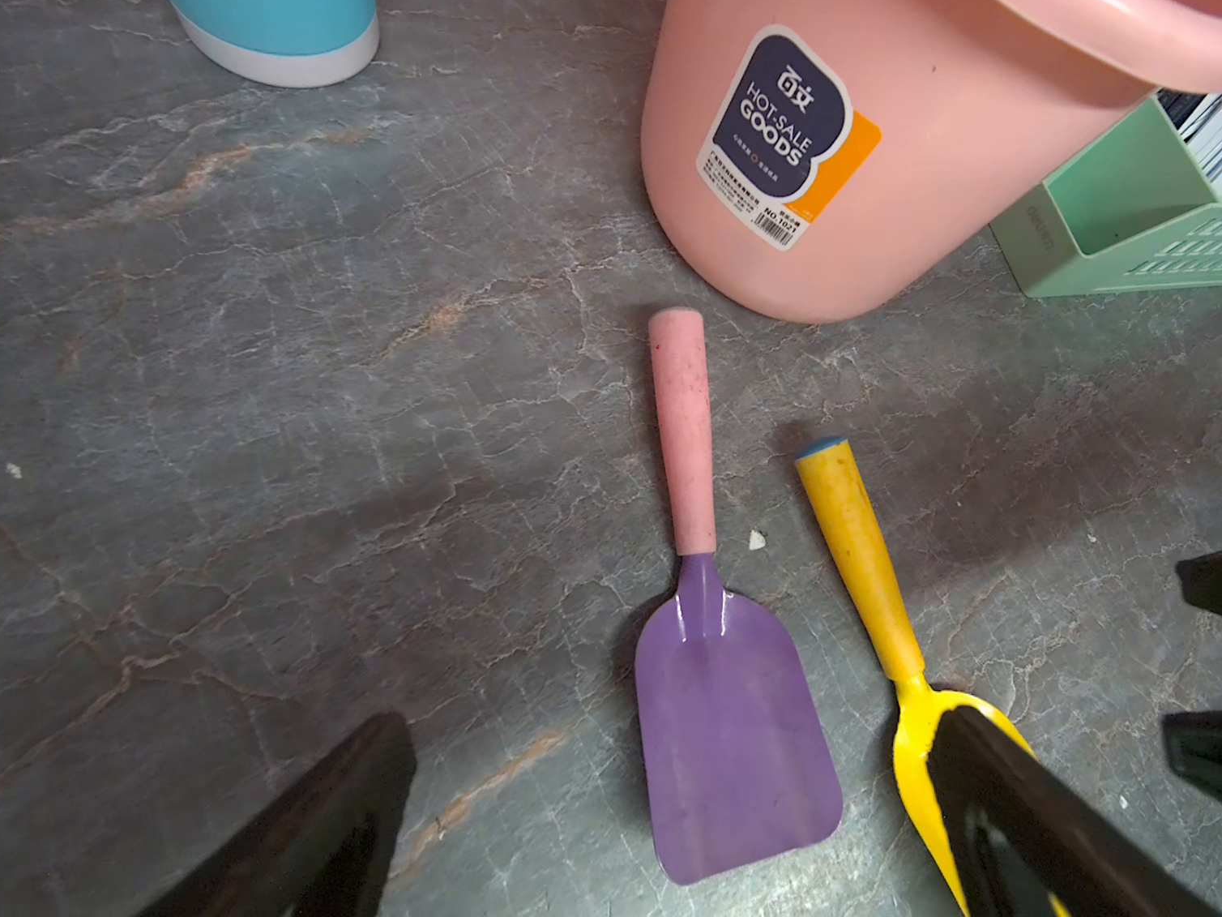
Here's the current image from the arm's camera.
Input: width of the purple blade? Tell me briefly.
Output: Close to 2.7 in.
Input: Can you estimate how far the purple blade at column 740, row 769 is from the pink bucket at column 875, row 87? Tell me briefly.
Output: Around 8.7 in.
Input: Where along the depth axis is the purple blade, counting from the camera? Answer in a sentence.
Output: The purple blade sits about 8.0 in away.
